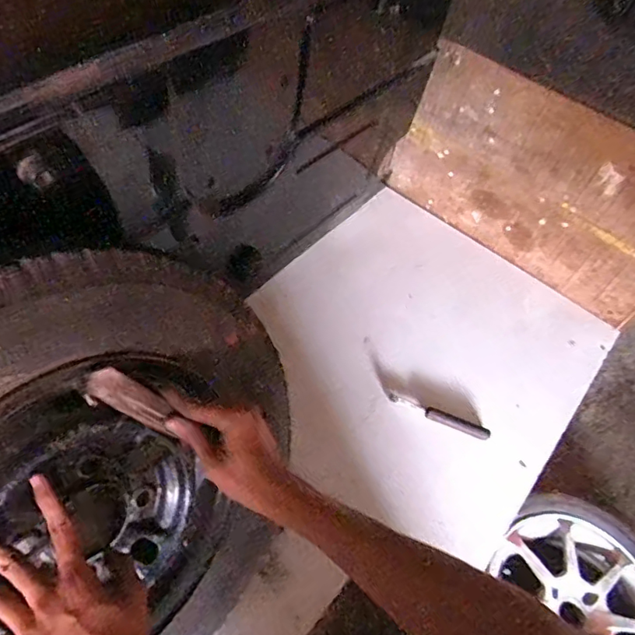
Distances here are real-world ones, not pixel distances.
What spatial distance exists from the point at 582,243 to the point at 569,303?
5.26 inches

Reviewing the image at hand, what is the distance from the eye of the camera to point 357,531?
18.91 inches

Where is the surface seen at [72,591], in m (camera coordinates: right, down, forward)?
(-0.188, 0.206, 0.404)

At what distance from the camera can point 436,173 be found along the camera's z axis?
1.061 meters

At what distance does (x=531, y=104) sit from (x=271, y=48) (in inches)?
18.55

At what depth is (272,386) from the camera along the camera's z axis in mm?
589

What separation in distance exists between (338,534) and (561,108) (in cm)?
73.7

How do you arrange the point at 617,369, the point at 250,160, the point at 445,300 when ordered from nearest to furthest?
the point at 250,160
the point at 445,300
the point at 617,369

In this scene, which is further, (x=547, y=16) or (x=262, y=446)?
(x=547, y=16)

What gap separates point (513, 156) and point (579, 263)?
0.236 meters

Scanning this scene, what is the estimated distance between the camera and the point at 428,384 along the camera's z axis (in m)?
0.900

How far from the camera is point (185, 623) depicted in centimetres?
66.8

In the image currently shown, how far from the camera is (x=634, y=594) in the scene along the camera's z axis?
123.0 cm

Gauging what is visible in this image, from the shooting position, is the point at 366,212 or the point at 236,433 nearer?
the point at 236,433

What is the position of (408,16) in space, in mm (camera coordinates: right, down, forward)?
(154, -516, 862)

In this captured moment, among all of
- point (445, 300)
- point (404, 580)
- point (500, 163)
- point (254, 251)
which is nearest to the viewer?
point (404, 580)

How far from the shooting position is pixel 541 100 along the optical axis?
2.780 feet

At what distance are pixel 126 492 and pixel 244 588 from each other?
0.881 ft

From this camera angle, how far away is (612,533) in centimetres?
128.8

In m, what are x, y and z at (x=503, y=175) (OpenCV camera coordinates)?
(0.346, -0.270, 0.976)

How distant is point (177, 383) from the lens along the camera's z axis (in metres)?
0.484

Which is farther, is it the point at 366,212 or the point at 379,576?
the point at 366,212

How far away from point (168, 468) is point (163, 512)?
46mm
